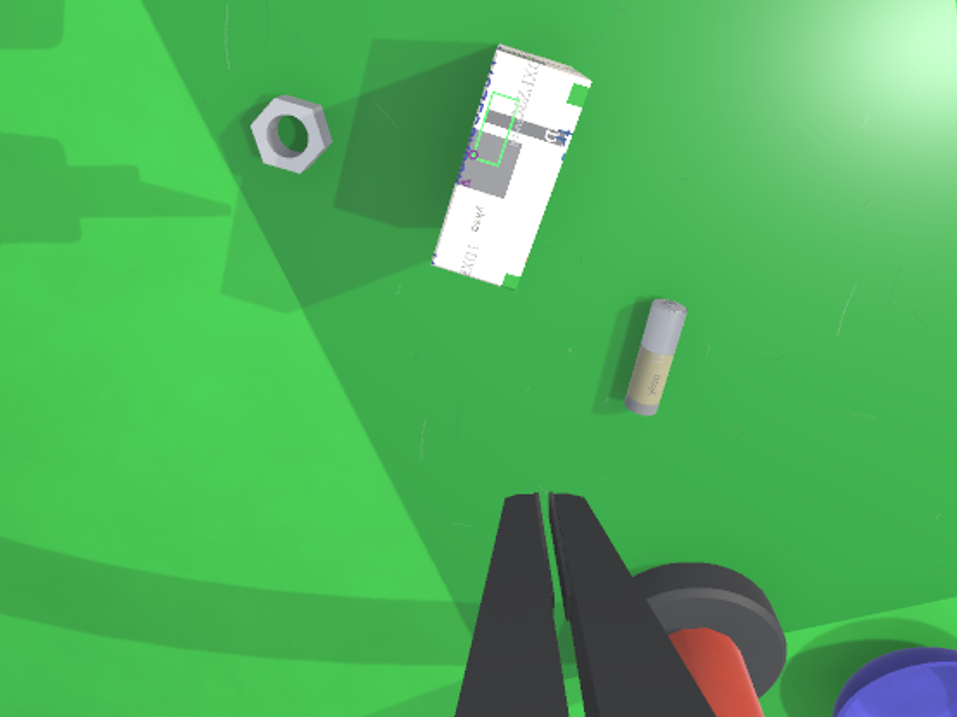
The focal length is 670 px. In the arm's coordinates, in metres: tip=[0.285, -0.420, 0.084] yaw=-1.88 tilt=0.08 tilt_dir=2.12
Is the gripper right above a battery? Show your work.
Battery: at (655, 356)
Going straight down, the gripper lands at: (523, 213)
Gap right in the image ≈ 0.056 m
Gap up in the image ≈ -0.058 m
Image right, in the arm's axes = (cos(yaw), sin(yaw)) = (cos(-1.88), sin(-1.88)) = (-0.304, -0.953)
Image up, in the arm's axes = (-sin(yaw), cos(yaw)) = (0.953, -0.304)
Move = gap right * image right + gap up * image up = 0.056 * (-0.304, -0.953) + (-0.058) * (0.953, -0.304) = (-0.072, -0.036) m
Target = tip + move = (0.285, -0.420) + (-0.072, -0.036) = (0.213, -0.456) m
Distance to move = sqrt((-0.072)^2 + (-0.036)^2) = 0.080 m
Lined up (within 0.02 m)? 0.080 >= 0.02, so no
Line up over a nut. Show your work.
Nut: at (273, 140)
Going straight down, the gripper lands at: (523, 213)
Gap right in the image ≈ -0.100 m
Gap up in the image ≈ 0.032 m
Image right, in the arm's axes = (cos(yaw), sin(yaw)) = (cos(-1.88), sin(-1.88)) = (-0.304, -0.953)
Image up, in the arm's axes = (-sin(yaw), cos(yaw)) = (0.953, -0.304)
Move = gap right * image right + gap up * image up = -0.100 * (-0.304, -0.953) + 0.032 * (0.953, -0.304) = (0.061, 0.086) m
Target = tip + move = (0.285, -0.420) + (0.061, 0.086) = (0.346, -0.334) m
Distance to move = sqrt(0.061^2 + 0.086^2) = 0.105 m
Already lined up (within 0.02 m)? 0.105 >= 0.02, so no
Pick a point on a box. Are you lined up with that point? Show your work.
Box: at (510, 166)
Going straight down, the gripper lands at: (523, 213)
Gap right in the image ≈ -0.006 m
Gap up in the image ≈ 0.034 m
Image right, in the arm's axes = (cos(yaw), sin(yaw)) = (cos(-1.88), sin(-1.88)) = (-0.304, -0.953)
Image up, in the arm's axes = (-sin(yaw), cos(yaw)) = (0.953, -0.304)
Move = gap right * image right + gap up * image up = -0.006 * (-0.304, -0.953) + 0.034 * (0.953, -0.304) = (0.034, -0.005) m
Target = tip + move = (0.285, -0.420) + (0.034, -0.005) = (0.319, -0.425) m
Distance to move = sqrt(0.034^2 + (-0.005)^2) = 0.034 m
Lined up (within 0.02 m)? 0.034 >= 0.02, so no
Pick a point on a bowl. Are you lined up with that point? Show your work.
Bowl: at (923, 686)
Going straight down, the gripper lands at: (523, 213)
Gap right in the image ≈ 0.213 m
Gap up in the image ≈ -0.255 m
Image right, in the arm's axes = (cos(yaw), sin(yaw)) = (cos(-1.88), sin(-1.88)) = (-0.304, -0.953)
Image up, in the arm's axes = (-sin(yaw), cos(yaw)) = (0.953, -0.304)
Move = gap right * image right + gap up * image up = 0.213 * (-0.304, -0.953) + (-0.255) * (0.953, -0.304) = (-0.308, -0.125) m
Target = tip + move = (0.285, -0.420) + (-0.308, -0.125) = (-0.023, -0.545) m
Distance to move = sqrt((-0.308)^2 + (-0.125)^2) = 0.332 m
Lined up (within 0.02 m)? 0.332 >= 0.02, so no
